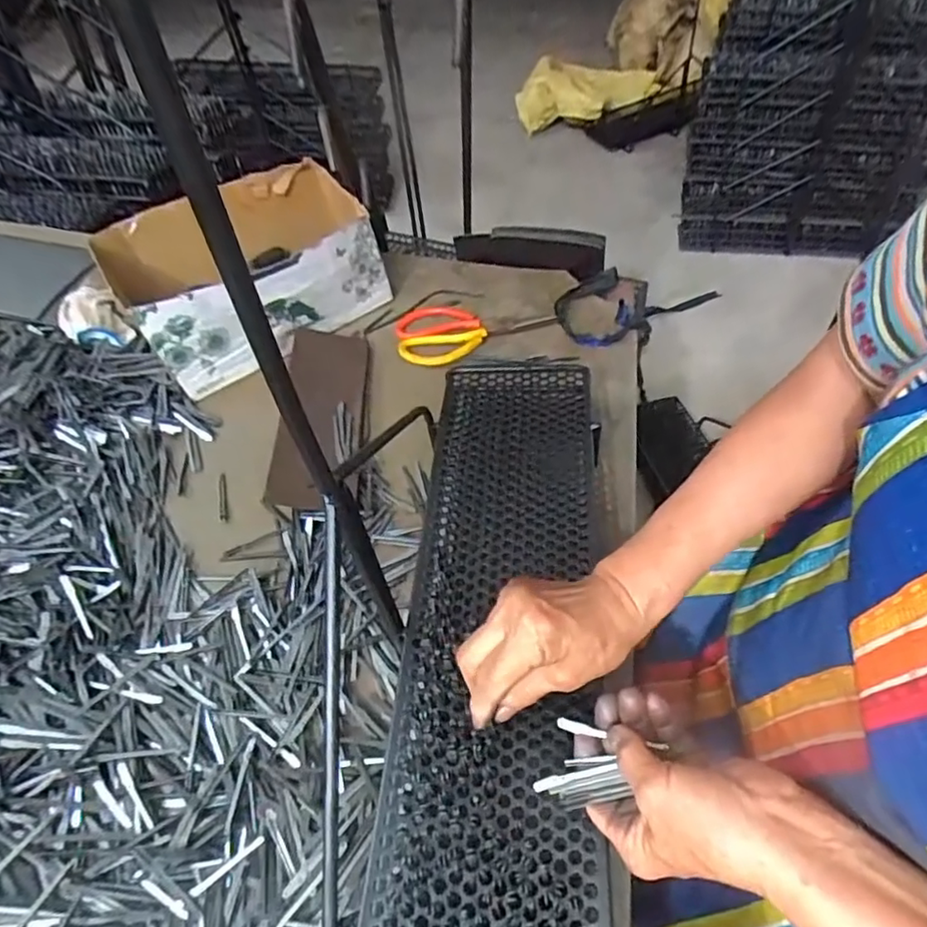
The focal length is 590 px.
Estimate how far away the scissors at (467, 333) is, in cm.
74.5
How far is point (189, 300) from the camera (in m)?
0.671
